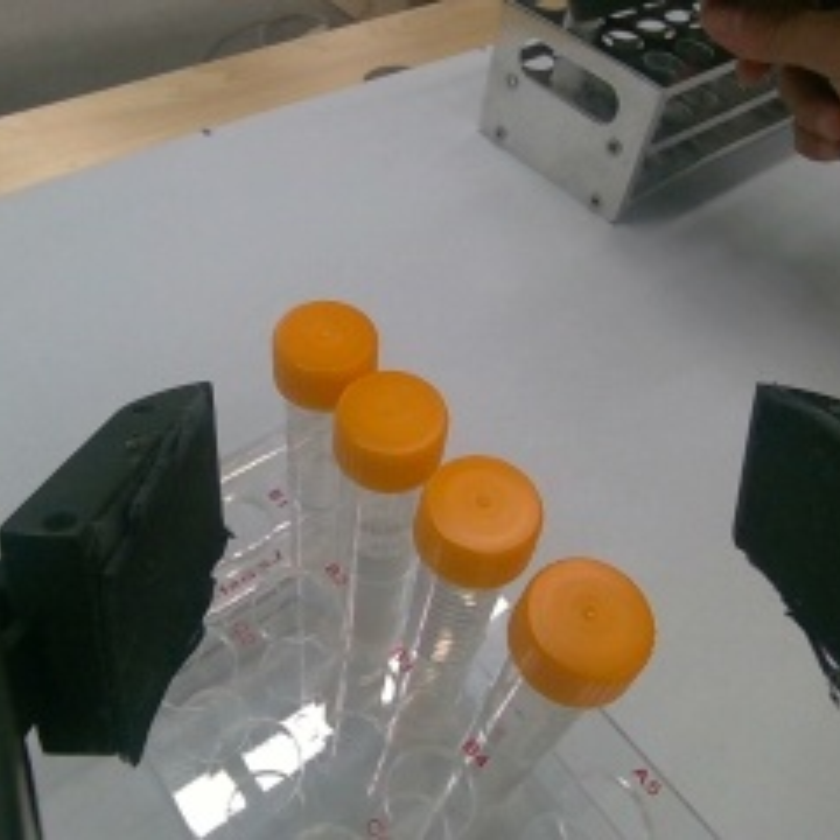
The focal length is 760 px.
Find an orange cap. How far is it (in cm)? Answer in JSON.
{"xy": [579, 638], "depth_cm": 11.2}
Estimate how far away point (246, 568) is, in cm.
17.1
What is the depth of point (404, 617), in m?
0.165
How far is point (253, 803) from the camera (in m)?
0.142
